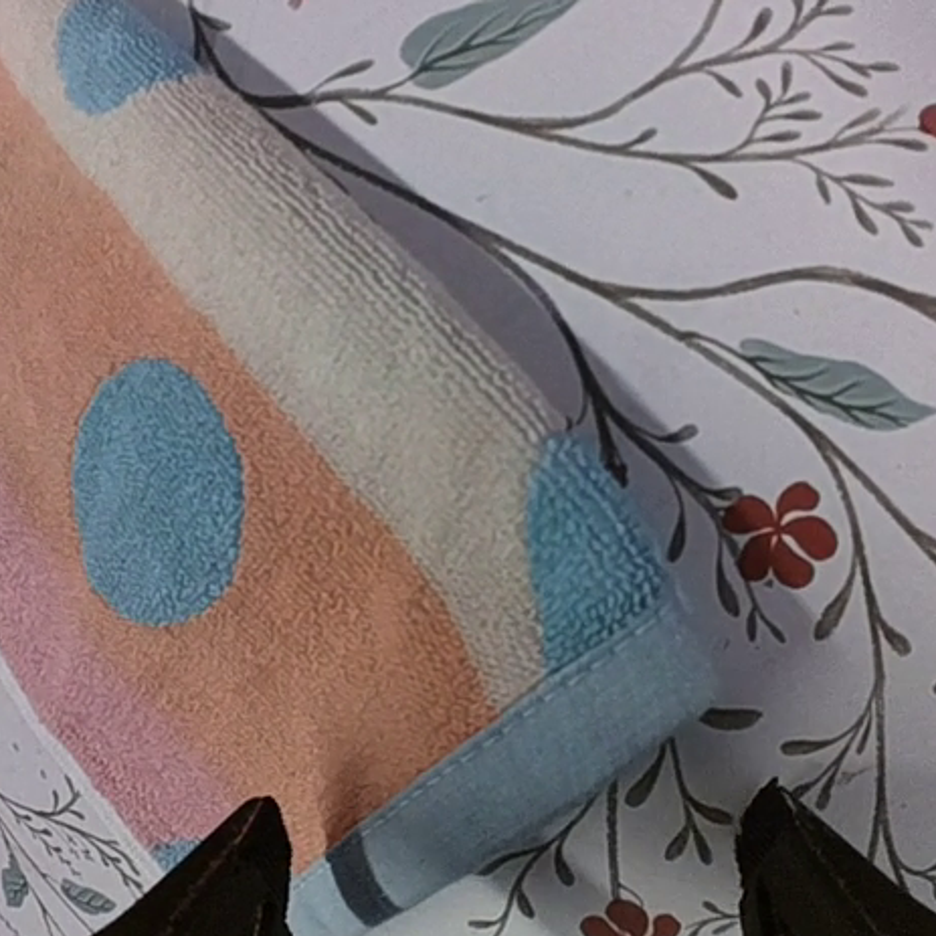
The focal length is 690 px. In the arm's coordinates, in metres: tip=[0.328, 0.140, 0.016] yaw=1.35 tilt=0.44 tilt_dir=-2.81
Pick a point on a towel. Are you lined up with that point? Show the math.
Towel: at (271, 536)
Going straight down, the gripper lands at: (517, 830)
Error right in the picture ≈ -0.038 m
Error up in the picture ≈ 0.044 m
Picture right, in the arm's axes = (cos(yaw), sin(yaw)) = (cos(1.35), sin(1.35)) = (0.219, 0.976)
Picture up, in the arm's axes = (-sin(yaw), cos(yaw)) = (-0.976, 0.219)
Move = error right × picture right + error up × picture up = -0.038 × (0.219, 0.976) + 0.044 × (-0.976, 0.219) = (-0.051, -0.027) m
Target = tip + move = (0.328, 0.140) + (-0.051, -0.027) = (0.277, 0.113) m
Length of the move = √((-0.051)² + (-0.027)²) = 0.058 m
Lined up (within 0.02 m)? 0.058 ≥ 0.02, so no
